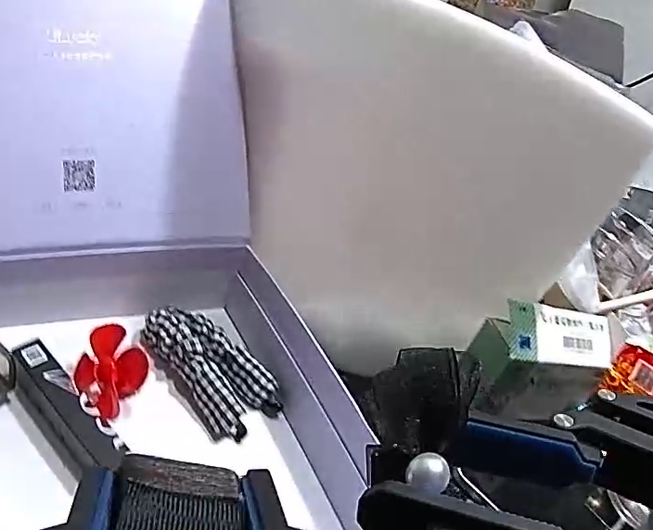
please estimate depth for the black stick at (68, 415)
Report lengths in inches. approximately 9.9 in
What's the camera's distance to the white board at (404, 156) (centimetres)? approximately 33.1 cm
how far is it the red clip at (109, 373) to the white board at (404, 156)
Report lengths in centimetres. approximately 20.9 cm
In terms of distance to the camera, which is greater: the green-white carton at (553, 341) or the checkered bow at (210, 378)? the green-white carton
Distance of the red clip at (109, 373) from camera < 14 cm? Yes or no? no
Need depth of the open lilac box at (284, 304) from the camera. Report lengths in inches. approximately 13.4 in
